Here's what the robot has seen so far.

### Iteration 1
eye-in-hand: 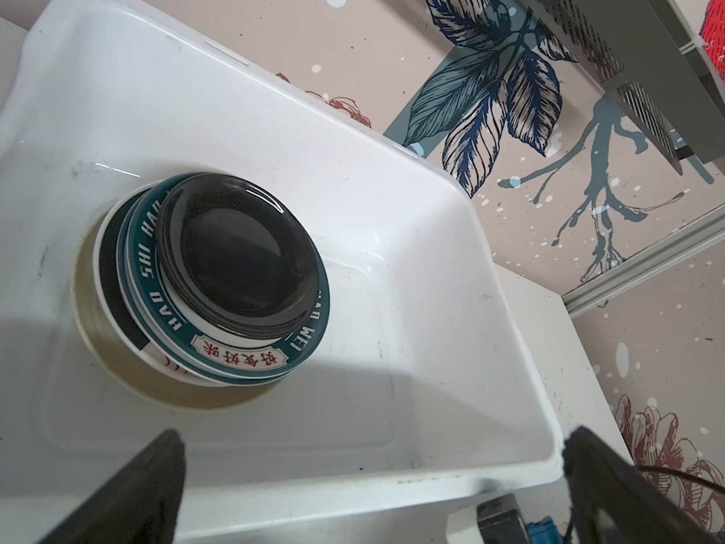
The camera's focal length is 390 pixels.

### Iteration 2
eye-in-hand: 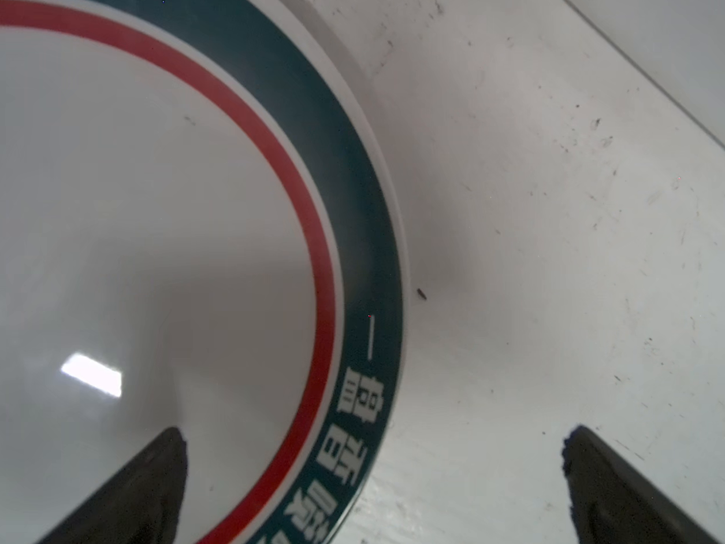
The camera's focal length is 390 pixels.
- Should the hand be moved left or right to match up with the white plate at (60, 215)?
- Left
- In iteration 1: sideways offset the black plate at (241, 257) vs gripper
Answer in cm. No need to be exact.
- 11 cm left
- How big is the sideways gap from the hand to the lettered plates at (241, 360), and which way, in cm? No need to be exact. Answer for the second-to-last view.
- 9 cm left
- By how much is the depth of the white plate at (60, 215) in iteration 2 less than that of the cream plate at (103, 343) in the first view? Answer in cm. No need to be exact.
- 16 cm
